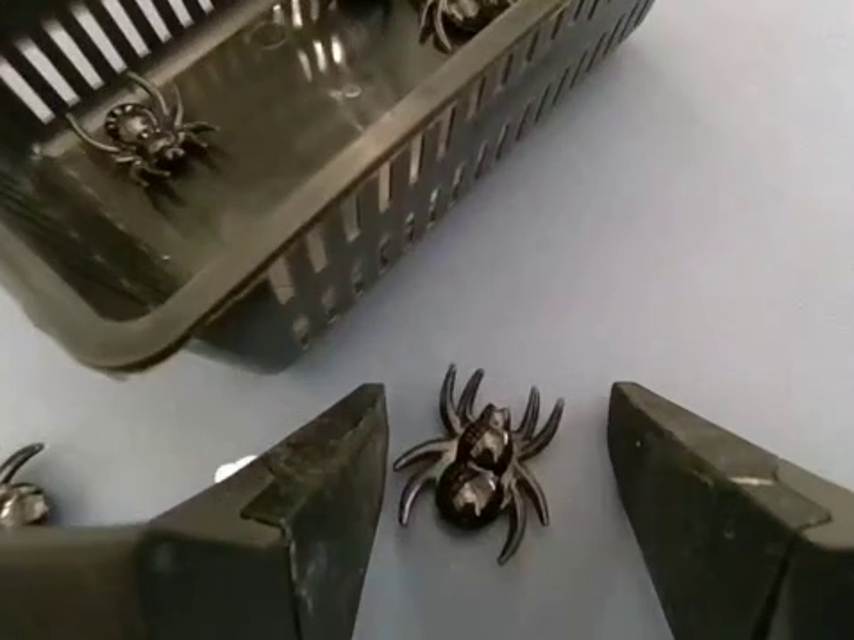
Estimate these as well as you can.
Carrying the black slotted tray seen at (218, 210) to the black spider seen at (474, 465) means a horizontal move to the right in the frame.
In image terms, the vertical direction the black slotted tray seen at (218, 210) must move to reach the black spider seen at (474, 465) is down.
